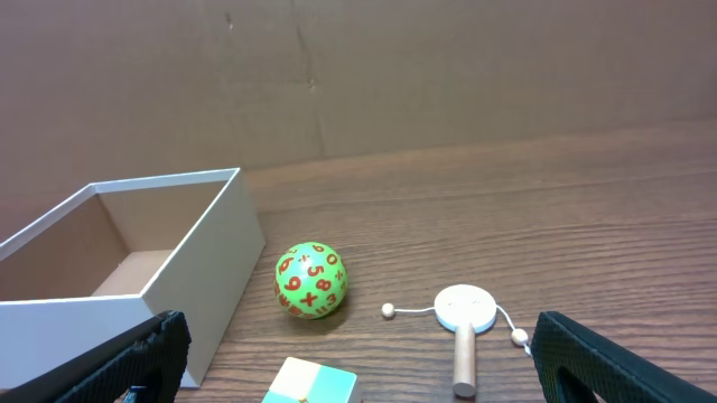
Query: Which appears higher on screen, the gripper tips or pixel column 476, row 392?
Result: the gripper tips
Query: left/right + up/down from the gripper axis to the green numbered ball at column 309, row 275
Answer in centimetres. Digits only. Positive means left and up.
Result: [+3.8, -10.8]
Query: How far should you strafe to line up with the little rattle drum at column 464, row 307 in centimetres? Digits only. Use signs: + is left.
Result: -9.0
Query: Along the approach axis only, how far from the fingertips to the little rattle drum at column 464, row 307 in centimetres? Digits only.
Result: 16.8
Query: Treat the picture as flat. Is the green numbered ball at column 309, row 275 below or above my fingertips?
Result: above
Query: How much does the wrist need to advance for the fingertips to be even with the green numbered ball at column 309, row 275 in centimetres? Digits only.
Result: 17.2
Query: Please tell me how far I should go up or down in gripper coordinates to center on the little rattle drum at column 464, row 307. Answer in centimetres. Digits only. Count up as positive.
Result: -13.7
